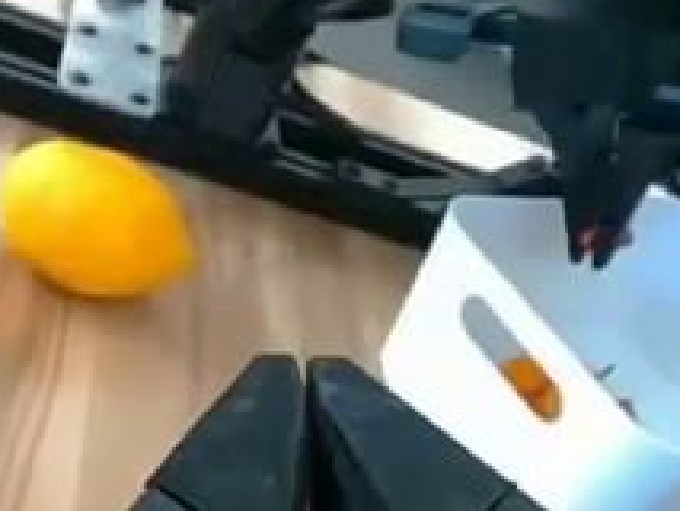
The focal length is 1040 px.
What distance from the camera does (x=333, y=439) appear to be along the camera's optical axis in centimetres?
8.5

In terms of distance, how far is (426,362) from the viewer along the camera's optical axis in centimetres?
42.8

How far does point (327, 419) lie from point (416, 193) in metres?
0.458

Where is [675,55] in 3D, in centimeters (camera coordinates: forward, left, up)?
(37.6, -11.6, 7.0)

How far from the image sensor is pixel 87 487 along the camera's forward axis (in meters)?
0.336

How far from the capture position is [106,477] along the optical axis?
34.3cm

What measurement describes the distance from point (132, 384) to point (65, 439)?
0.041m

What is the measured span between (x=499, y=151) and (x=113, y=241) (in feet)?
1.161

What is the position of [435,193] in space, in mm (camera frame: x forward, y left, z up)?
(541, -47, 32)

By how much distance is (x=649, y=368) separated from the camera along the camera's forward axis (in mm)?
535

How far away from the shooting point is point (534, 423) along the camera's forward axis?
1.266 feet

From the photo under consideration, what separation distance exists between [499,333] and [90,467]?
166 millimetres

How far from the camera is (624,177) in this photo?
420 millimetres

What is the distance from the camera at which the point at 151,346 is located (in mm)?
402

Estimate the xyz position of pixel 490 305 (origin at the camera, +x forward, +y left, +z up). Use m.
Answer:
(0.399, -0.055, -0.018)

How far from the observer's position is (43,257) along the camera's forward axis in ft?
1.259
